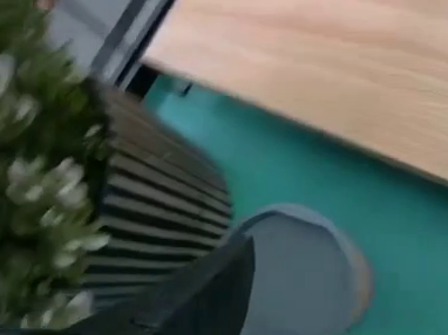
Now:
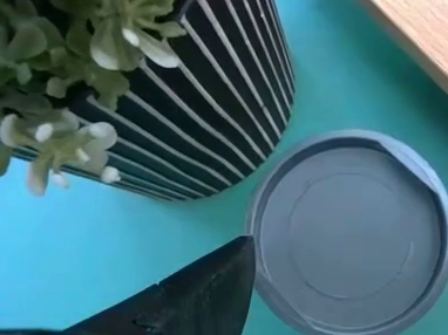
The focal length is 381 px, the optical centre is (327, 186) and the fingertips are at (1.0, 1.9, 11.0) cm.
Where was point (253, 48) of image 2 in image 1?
[175, 181]
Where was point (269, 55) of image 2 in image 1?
[189, 177]
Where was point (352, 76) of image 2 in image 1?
[266, 152]
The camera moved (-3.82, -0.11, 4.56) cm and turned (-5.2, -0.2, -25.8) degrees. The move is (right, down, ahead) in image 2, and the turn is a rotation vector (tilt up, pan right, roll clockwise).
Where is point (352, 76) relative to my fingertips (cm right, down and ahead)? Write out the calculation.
In image 1: (266, 152)
Lens distortion: small
With the camera's turn undone = (266, 152) rotated by (5.2, 0.2, 25.8) degrees = (295, 95)
Shift in x = 295 - 352 = -57 px
Pixels from centre = 295 - 327 = -32 px
Depth = (focal length · move right - pixels from centre · move ahead) / shift = (381 · (-3.82) - (-32) · 4.56) / (-57) = (-1455.42 - (-145.92)) / (-57) = -1309.5 / (-57) = 23.0 cm
Right of the camera = (x - centre x) · depth / focal length = (352 - 327) · 23.0 / 381 = 1.5 cm
Down from the camera = (y - centre y) · depth / focal length = (76 - 186) · 23.0 / 381 = -6.6 cm
Offset = (right, down, depth) - fingertips = (1.5, -6.6, 23.0) - (1.0, 1.9, 11.0) = (0.5, -8.5, 12.0) cm
Would the fingertips close on that exact spot? no
